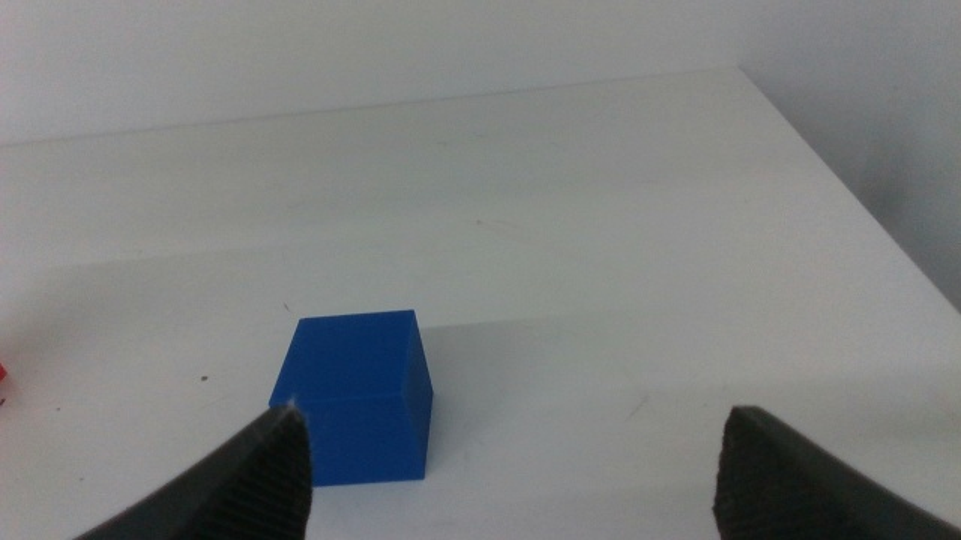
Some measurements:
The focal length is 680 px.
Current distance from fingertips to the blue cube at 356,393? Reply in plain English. The blue cube at 356,393 is 141 millimeters away.
